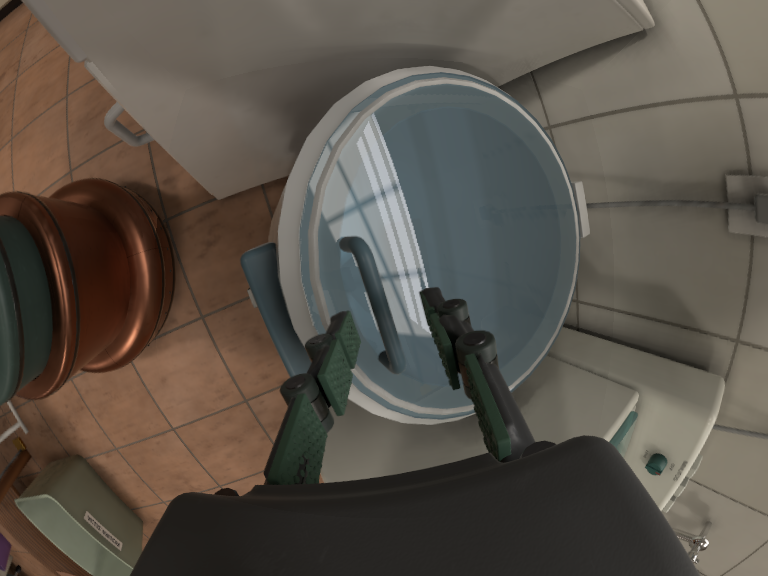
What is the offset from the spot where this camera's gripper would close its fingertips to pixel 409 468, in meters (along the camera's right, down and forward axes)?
(0.029, 0.202, 0.153)

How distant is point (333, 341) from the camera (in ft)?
0.48

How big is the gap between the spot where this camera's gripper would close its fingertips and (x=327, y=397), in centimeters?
5.5

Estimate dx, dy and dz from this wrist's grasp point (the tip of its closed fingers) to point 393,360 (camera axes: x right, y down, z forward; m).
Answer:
(0.004, 0.027, 0.039)

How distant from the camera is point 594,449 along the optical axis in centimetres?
3.2

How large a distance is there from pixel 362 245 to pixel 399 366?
0.09 metres

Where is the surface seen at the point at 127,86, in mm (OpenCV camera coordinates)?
(-196, -154, 123)

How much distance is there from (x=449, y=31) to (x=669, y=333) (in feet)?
1.74

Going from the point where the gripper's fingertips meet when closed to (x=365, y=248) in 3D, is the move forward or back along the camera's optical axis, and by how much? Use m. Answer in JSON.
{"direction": "forward", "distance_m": 0.019}

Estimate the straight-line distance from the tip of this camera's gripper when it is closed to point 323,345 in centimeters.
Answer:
4.1

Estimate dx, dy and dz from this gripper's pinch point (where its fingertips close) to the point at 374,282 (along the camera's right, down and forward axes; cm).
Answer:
(-0.9, -2.9, 2.2)

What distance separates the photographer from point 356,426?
0.43 metres

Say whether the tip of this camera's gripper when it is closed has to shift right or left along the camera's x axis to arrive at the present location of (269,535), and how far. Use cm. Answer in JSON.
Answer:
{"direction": "left", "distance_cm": 2.2}

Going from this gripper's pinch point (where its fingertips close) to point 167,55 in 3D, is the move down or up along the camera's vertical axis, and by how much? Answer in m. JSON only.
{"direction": "up", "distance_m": 0.191}

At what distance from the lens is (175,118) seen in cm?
21.3

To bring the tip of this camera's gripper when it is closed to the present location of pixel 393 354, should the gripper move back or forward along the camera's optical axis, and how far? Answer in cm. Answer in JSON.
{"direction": "forward", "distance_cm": 3.7}

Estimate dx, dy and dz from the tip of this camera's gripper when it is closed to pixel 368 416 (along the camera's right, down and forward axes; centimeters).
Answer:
(-2.8, 18.3, 27.6)

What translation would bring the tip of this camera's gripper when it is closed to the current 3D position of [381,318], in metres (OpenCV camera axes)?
(-0.005, -0.005, 0.029)

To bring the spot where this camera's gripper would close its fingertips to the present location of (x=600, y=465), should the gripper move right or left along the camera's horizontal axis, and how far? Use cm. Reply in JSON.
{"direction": "right", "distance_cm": 2.9}

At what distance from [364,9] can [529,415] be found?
481 mm
